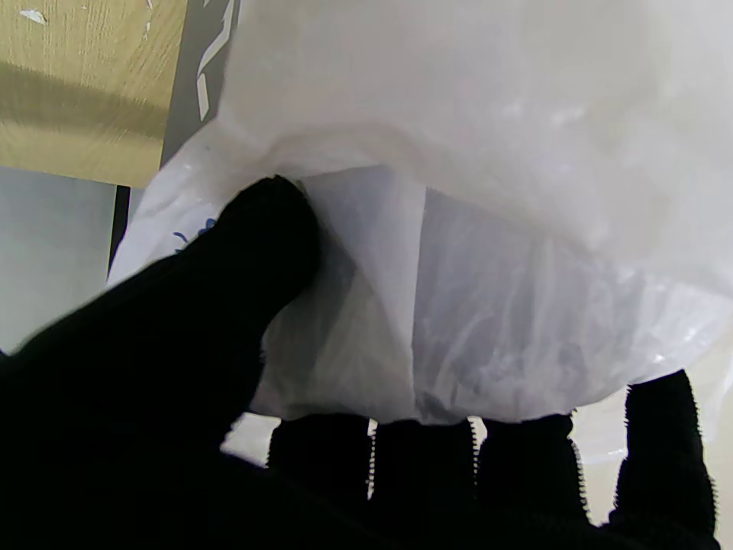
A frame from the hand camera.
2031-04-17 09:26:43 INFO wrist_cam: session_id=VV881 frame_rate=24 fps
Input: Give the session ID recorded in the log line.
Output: The session ID is VV881.
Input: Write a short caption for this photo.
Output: A black gripper holds open a white, translucent plastic bag.
Input: Please tell me the depth of the spot at pixel (474,386) as seen from the camera. Measure in metres.
Output: 0.087 m
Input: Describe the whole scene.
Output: Black fingers reach in from the bottom and left, gripping the edge of a white translucent plastic bag that fills most of the view. The bag's mouth is partly open, showing its creased inside. At the upper left there is a light wood-coloured surface beside grey areas.
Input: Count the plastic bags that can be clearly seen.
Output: One bag.
